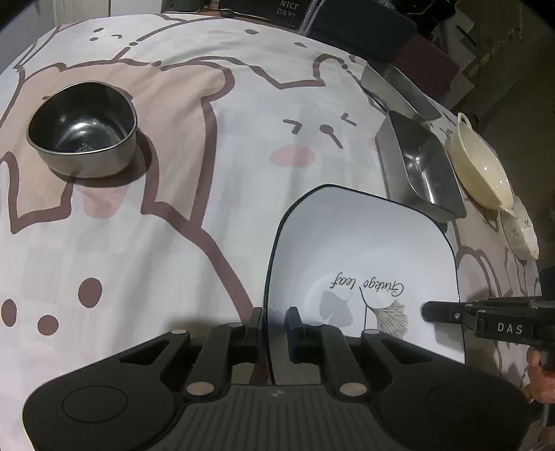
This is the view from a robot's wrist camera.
* **the point at x=121, y=294 distance from lens:** 15.4cm
* **est. distance the round steel bowl at pixel x=83, y=129 to the point at x=121, y=294:** 16.6cm
* **depth to the round steel bowl at pixel x=83, y=129:** 17.3cm
